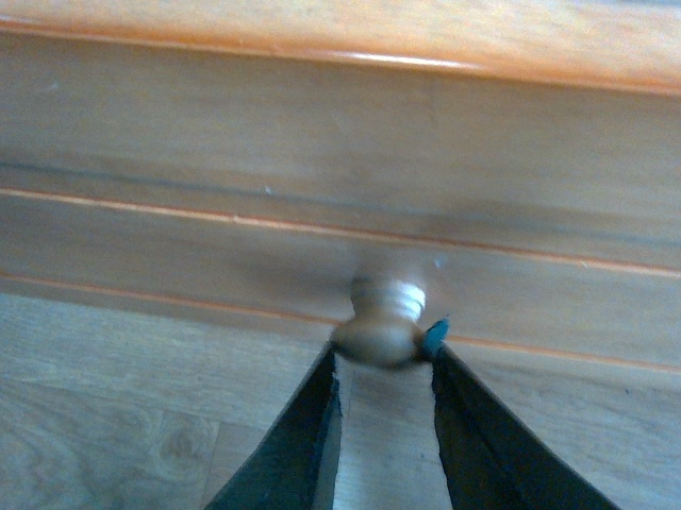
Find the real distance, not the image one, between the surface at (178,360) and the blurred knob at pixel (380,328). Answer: about 390 mm
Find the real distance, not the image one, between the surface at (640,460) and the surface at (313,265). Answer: about 450 mm
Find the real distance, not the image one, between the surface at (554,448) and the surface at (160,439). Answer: about 369 mm
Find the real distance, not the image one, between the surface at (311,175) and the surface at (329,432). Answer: about 45 mm
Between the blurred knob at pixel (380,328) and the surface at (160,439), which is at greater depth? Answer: the surface at (160,439)
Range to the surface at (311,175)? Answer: about 61 mm
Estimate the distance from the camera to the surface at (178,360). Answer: about 424 mm
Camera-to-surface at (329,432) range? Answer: about 75 mm
